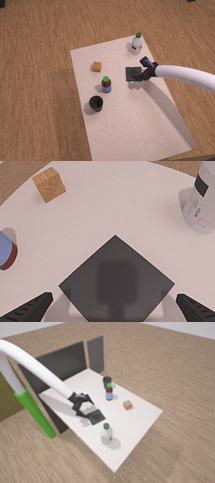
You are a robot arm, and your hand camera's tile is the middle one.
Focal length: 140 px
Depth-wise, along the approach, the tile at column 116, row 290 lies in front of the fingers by 46mm.
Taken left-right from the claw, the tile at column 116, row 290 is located 2mm to the right.
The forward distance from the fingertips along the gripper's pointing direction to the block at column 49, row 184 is 147mm.
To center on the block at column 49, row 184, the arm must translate left.
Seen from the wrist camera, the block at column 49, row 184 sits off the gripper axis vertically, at 122mm up.
